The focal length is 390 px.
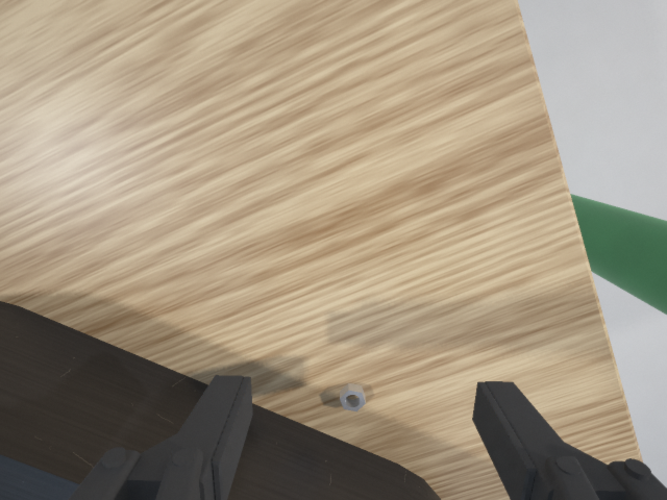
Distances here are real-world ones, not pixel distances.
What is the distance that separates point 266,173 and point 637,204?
1.03 meters

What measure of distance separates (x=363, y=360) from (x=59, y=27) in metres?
0.16

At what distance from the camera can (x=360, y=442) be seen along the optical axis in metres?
0.17

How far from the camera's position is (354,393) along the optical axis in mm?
162

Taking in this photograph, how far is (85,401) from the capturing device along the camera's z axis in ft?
0.45

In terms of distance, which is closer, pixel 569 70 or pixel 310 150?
pixel 310 150

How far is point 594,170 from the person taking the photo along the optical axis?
868 mm

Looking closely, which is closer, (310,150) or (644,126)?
(310,150)

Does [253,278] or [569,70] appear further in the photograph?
[569,70]

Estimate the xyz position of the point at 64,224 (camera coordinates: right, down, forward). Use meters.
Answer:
(-0.103, -0.010, 0.150)

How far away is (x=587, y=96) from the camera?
82.5 centimetres

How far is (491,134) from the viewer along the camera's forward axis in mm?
135

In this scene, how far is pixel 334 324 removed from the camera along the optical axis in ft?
0.52

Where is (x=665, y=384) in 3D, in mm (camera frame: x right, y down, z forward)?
(862, 350, 1018)

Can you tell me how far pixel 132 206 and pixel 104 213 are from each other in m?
0.01

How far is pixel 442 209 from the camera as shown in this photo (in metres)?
0.14

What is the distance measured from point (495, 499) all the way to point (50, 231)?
0.22 meters

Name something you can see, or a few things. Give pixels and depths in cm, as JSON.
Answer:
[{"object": "nut", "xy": [352, 402], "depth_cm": 16.7}]
